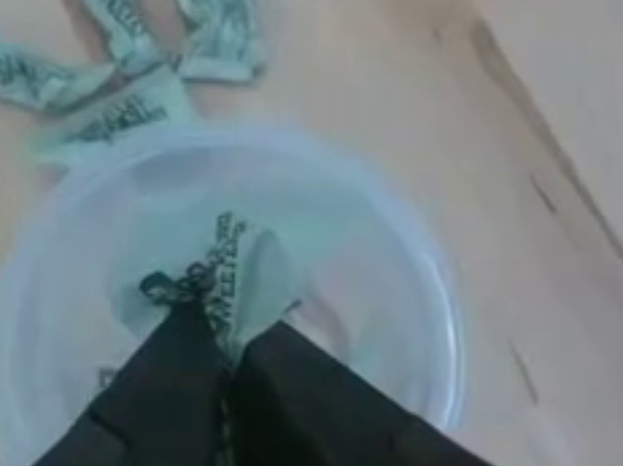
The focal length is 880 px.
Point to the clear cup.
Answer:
[370, 270]

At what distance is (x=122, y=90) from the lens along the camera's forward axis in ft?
0.954

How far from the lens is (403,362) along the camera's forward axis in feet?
0.657

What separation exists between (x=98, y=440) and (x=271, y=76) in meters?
0.243

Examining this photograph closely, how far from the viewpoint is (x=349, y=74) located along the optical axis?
30.2 centimetres

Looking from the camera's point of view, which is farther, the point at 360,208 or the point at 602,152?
the point at 602,152

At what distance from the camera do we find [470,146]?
0.296 metres

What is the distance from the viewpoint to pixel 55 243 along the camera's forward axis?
20.2cm

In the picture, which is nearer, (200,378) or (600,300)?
(200,378)

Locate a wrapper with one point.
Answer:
(198,276)

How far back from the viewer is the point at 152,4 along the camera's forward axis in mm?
308

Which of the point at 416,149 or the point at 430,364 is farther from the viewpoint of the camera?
the point at 416,149

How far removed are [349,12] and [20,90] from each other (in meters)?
0.118

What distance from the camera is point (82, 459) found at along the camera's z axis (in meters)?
0.065

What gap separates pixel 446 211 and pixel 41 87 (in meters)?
0.142

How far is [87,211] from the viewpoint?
206mm

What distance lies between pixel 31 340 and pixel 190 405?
13.1 cm

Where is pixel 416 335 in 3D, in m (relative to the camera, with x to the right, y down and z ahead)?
(0.021, 0.022, 0.198)

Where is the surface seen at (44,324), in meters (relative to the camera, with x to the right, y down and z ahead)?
(-0.063, 0.022, 0.199)
